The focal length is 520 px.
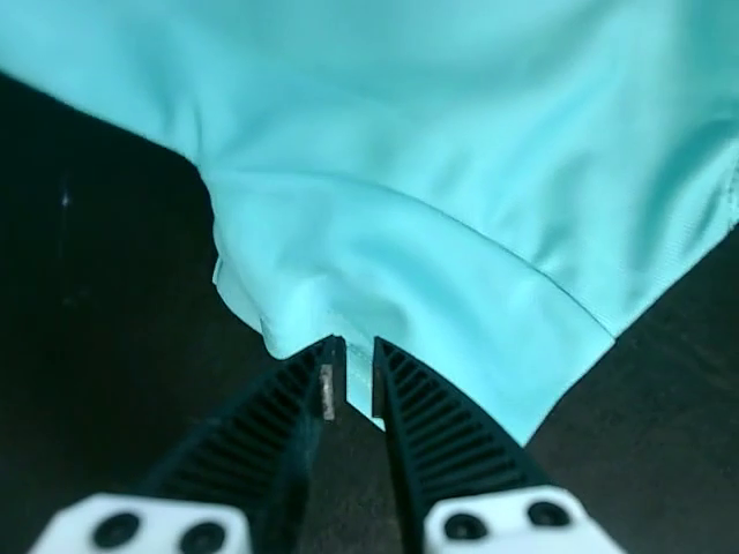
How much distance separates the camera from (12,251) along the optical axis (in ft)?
0.569

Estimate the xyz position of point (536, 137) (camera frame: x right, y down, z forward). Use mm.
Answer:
(50, -46, 171)

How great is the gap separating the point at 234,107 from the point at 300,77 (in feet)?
0.074

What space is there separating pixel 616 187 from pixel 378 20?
0.096 meters

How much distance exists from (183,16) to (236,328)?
0.101 metres

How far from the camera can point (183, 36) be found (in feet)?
0.513

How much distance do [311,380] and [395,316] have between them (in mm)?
72

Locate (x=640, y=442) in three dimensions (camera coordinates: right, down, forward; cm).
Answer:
(10.3, 6.6, 21.0)

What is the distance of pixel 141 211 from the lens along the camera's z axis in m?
0.172

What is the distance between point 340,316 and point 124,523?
11.4 cm

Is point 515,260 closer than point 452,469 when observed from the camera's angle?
No

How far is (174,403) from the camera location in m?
0.195

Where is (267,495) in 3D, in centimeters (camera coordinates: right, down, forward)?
(-1.8, 3.4, 8.1)

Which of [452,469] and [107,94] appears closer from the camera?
[452,469]

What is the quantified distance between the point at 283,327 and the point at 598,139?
123 millimetres

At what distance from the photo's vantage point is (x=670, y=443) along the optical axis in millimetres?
211

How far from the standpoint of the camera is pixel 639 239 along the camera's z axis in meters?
0.184

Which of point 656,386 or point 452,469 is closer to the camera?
point 452,469

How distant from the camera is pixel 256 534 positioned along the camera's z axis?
74mm

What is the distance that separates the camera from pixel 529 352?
0.195m

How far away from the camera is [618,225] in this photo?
0.182 metres
